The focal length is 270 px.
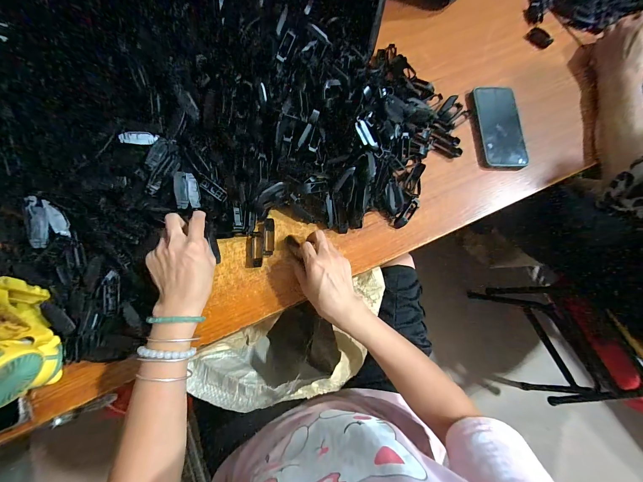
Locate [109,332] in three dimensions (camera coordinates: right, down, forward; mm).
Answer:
(-283, 122, 361)

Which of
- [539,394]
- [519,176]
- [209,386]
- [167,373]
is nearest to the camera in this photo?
[167,373]

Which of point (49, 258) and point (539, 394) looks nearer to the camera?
point (49, 258)

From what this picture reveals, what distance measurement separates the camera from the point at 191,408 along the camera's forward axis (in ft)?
1.55

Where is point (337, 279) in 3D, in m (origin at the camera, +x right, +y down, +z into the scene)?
(0.021, 0.050, 0.351)

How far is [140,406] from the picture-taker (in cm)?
28.7

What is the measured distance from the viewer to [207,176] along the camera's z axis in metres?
0.39

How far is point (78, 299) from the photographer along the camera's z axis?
34.8 cm

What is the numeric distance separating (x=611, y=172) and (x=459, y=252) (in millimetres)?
586

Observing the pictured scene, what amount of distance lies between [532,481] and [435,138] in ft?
1.52

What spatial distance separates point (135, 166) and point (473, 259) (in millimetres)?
1025

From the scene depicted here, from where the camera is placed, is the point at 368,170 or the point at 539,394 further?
the point at 539,394

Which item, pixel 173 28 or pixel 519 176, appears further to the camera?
pixel 519 176

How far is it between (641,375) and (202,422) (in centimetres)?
87.4

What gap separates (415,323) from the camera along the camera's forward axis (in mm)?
511

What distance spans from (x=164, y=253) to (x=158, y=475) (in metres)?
0.23

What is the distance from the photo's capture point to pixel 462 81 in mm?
527

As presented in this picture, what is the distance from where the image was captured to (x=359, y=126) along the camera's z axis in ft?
1.33

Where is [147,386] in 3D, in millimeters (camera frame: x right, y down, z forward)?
(-191, 160, 297)

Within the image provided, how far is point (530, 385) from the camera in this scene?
85.8 cm

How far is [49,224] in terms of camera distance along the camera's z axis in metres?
0.33

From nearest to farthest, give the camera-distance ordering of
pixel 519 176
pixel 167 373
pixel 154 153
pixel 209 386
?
pixel 167 373 → pixel 154 153 → pixel 209 386 → pixel 519 176

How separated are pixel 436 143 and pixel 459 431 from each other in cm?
42.9
